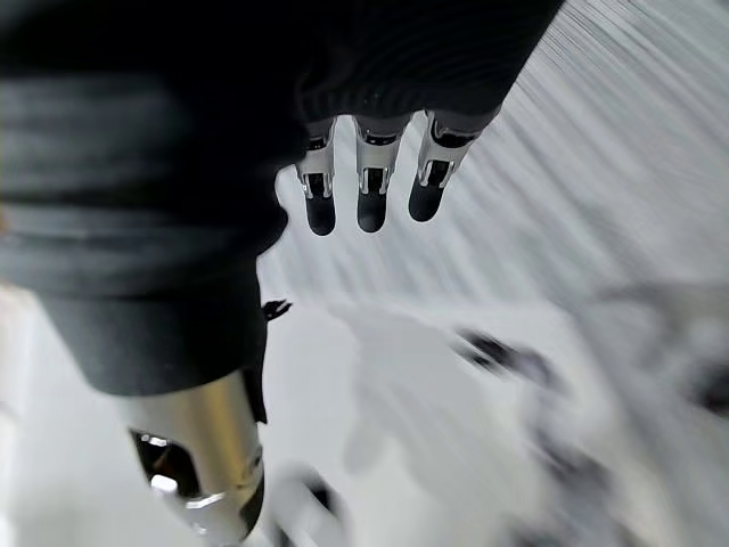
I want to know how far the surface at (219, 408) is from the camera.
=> Looks like 6.5 cm.
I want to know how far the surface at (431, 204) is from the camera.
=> Looks like 16.5 cm.
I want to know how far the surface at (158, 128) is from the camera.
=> Looks like 4.2 cm.
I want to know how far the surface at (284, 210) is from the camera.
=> Looks like 6.3 cm.
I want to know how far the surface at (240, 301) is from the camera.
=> Looks like 6.2 cm.
